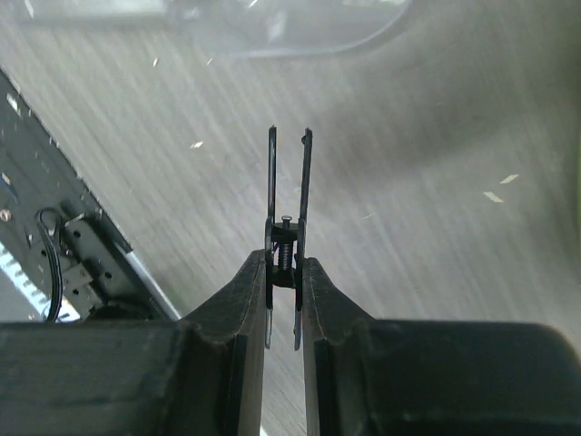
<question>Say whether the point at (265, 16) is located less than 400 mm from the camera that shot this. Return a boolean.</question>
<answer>true</answer>
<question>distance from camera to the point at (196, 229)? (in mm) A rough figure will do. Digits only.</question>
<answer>267</answer>
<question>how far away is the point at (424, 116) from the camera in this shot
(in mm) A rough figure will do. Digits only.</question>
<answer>212</answer>
